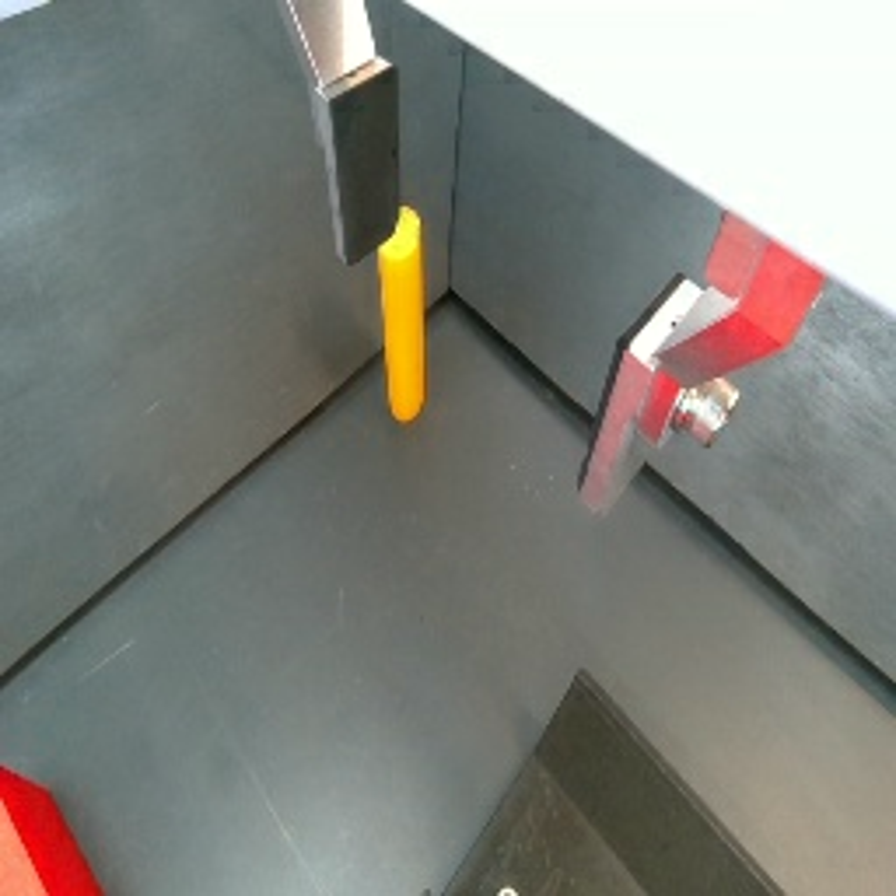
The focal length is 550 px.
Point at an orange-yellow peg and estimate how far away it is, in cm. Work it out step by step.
Pixel: (404, 288)
Edge pixels: (384, 315), (423, 314)
Size in the image = √((423 − 384)² + (315 − 314)²) = 39 px
Actual size ≈ 2.2 cm
Distance = focal length × actual size / size in the image = 550 × 2.2 / 39 = 31.0 cm
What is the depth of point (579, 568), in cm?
31.4
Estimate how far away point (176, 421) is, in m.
0.317
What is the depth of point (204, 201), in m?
0.320
